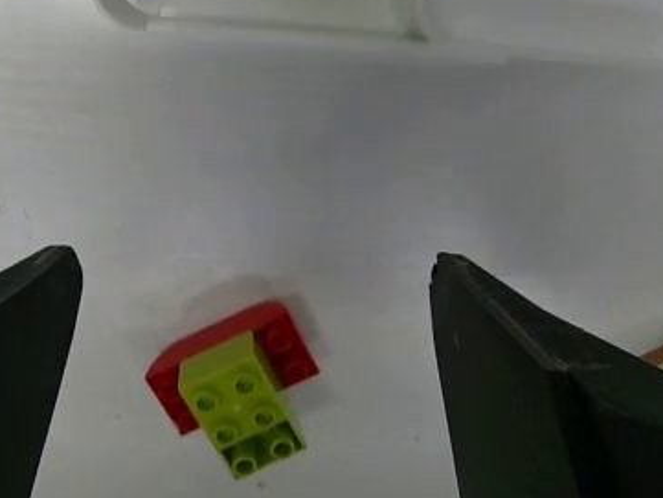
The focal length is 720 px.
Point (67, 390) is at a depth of 30.1 centimeters.
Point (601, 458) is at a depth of 7.6 centimeters.
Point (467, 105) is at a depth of 27.8 centimeters.
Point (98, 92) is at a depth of 25.5 centimeters.
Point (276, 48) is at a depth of 25.9 centimeters.
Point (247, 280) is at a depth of 29.4 centimeters.
